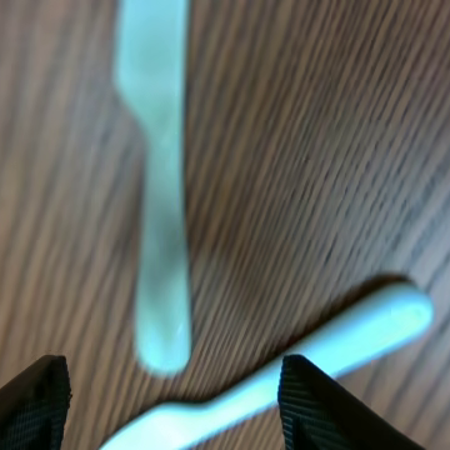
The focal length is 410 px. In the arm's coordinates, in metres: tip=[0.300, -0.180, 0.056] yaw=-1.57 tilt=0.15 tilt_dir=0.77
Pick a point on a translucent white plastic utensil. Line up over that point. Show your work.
Translucent white plastic utensil: at (384, 323)
Spot straight below the gripper: (185, 266)
Offset right in the picture ≈ 0.072 m
Offset up in the picture ≈ -0.017 m
Picture right, in the arm's axes = (cos(yaw), sin(yaw)) = (cos(-1.57), sin(-1.57)) = (0.001, -1.000)
Picture up, in the arm's axes = (-sin(yaw), cos(yaw)) = (1.000, 0.001)
Move = offset right * picture right + offset up * picture up = 0.072 * (0.001, -1.000) + (-0.017) * (1.000, 0.001) = (-0.017, -0.072) m
Target = tip + move = (0.300, -0.180) + (-0.017, -0.072) = (0.283, -0.252) m
Distance to move = sqrt((-0.017)^2 + (-0.072)^2) = 0.074 m
Already lined up (within 0.02 m)? 0.074 >= 0.02, so no
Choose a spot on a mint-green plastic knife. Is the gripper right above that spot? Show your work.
Mint-green plastic knife: at (136, 61)
Spot straight below the gripper: (185, 266)
Offset right in the picture ≈ -0.017 m
Offset up in the picture ≈ 0.071 m
Picture right, in the arm's axes = (cos(yaw), sin(yaw)) = (cos(-1.57), sin(-1.57)) = (0.001, -1.000)
Picture up, in the arm's axes = (-sin(yaw), cos(yaw)) = (1.000, 0.001)
Move = offset right * picture right + offset up * picture up = -0.017 * (0.001, -1.000) + 0.071 * (1.000, 0.001) = (0.071, 0.017) m
Target = tip + move = (0.300, -0.180) + (0.071, 0.017) = (0.371, -0.163) m
Distance to move = sqrt(0.071^2 + 0.017^2) = 0.073 m
Lined up (within 0.02 m)? 0.073 >= 0.02, so no
